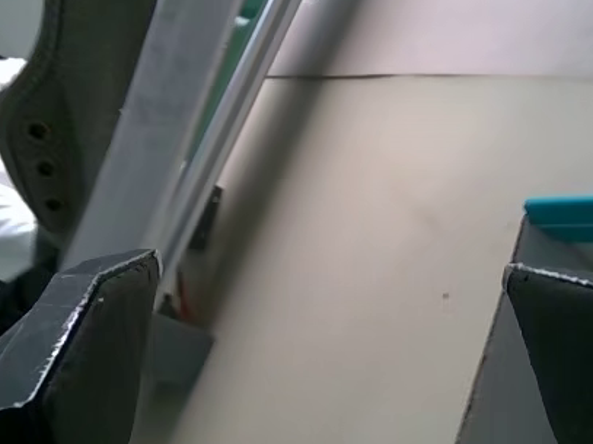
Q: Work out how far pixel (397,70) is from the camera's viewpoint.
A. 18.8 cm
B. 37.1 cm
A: B.
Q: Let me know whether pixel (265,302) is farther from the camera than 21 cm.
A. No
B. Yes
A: B.
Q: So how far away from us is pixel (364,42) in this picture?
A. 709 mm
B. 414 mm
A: B.
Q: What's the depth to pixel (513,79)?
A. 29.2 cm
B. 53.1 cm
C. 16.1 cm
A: A.
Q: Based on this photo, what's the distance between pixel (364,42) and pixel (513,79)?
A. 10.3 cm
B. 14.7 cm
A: B.
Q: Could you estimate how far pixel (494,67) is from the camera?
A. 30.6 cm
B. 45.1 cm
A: A.
